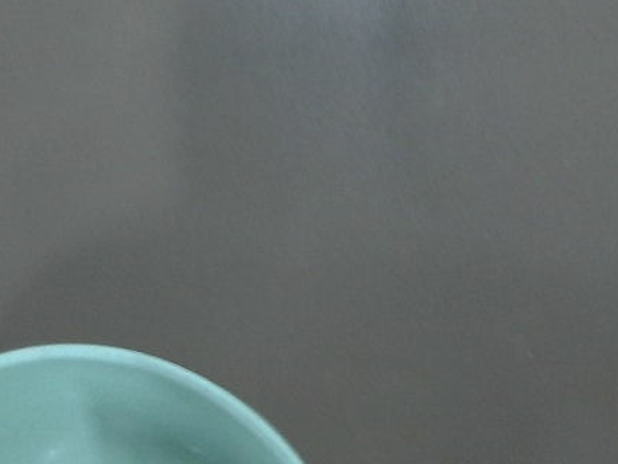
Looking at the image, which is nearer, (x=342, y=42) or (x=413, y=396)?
(x=413, y=396)

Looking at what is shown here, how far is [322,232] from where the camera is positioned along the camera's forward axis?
0.267 metres

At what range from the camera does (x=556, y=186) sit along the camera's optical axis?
0.263 metres

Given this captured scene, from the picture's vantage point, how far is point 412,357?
257 mm

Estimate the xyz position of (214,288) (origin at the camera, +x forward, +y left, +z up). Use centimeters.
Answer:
(26.7, 3.8, -2.3)

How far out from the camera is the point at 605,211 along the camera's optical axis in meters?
0.260

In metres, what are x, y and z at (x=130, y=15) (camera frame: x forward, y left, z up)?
(0.288, 0.075, 0.091)

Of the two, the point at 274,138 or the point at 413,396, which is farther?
the point at 274,138

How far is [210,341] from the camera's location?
264 mm

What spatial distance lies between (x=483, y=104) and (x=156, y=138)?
0.133 m

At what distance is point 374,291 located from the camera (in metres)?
0.262

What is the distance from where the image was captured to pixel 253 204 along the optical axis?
0.889 feet

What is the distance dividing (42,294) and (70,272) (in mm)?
14

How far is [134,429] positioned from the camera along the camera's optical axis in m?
0.203

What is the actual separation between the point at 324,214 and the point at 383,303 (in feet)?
0.138

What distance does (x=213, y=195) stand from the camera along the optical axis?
27.3 centimetres

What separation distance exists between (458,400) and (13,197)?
0.198m

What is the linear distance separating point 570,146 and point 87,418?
202mm

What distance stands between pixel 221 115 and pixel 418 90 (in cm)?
8.0

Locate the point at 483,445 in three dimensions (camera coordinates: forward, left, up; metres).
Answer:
(0.250, -0.066, -0.081)
